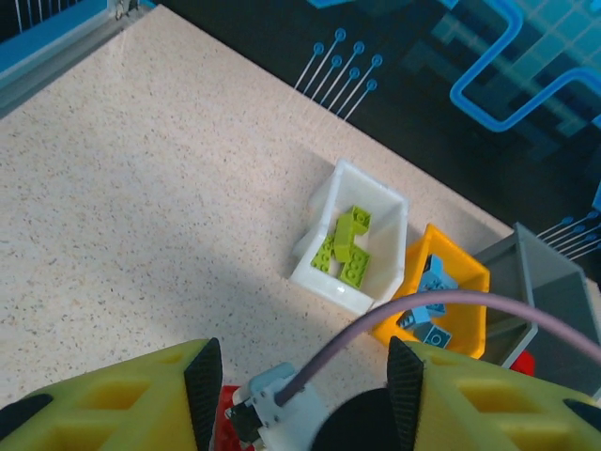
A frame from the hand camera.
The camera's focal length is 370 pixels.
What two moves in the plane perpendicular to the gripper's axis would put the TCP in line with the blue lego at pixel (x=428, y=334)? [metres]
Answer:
To center the blue lego at pixel (x=428, y=334) on the tool axis, the gripper moves 0.161 m to the right and 0.270 m down.
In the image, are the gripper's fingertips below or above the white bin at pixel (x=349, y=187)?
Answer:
The gripper's fingertips appear below the white bin at pixel (x=349, y=187) in the image.
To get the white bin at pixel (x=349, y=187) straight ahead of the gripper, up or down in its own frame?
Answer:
In the gripper's own frame, pointing straight at the white bin at pixel (x=349, y=187) requires the gripper to move down.
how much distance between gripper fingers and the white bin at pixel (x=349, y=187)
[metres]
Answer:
Around 0.441 m, I'd say.
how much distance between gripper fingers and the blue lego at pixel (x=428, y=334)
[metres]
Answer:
Around 0.430 m, I'd say.
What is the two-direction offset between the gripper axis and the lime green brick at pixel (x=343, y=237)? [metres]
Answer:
Move the gripper 0.049 m to the right and 0.164 m down.
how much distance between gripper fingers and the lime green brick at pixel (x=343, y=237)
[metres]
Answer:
Around 0.400 m, I'd say.
